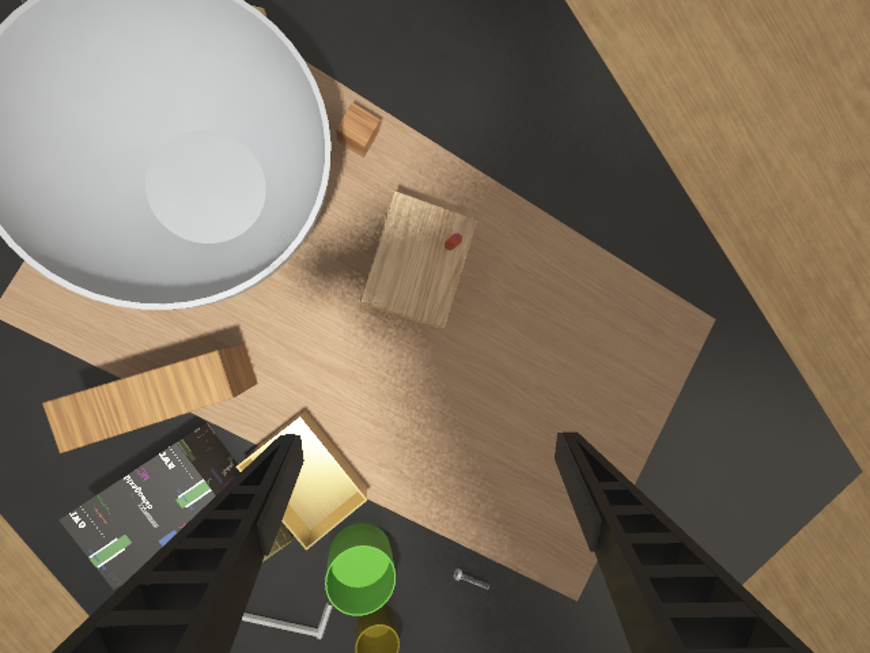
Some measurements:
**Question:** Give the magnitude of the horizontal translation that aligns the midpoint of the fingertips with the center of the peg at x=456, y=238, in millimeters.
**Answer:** Approx. 127 millimeters.

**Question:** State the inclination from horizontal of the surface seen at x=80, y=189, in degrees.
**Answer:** Approx. 55 degrees.

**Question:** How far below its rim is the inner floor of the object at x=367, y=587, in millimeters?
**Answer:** Approx. 43 millimeters.

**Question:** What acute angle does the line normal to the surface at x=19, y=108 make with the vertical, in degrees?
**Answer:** Approx. 73 degrees.

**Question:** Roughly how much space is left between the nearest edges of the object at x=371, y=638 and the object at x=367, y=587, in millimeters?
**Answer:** Approx. 18 millimeters.

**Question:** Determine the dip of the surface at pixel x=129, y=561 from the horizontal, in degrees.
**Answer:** Approx. 0 degrees.

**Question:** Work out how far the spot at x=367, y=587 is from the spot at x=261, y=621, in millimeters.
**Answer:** Approx. 103 millimeters.

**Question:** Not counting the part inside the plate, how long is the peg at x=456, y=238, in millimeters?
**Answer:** Approx. 31 millimeters.

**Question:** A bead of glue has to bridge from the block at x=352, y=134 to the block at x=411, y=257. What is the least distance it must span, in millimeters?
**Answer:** Approx. 52 millimeters.

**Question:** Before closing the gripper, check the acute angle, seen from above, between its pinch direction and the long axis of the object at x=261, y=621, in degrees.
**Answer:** Approx. 19 degrees.

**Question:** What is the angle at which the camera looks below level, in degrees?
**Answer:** Approx. 80 degrees.

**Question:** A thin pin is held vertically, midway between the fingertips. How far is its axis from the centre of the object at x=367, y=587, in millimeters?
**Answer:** Approx. 192 millimeters.

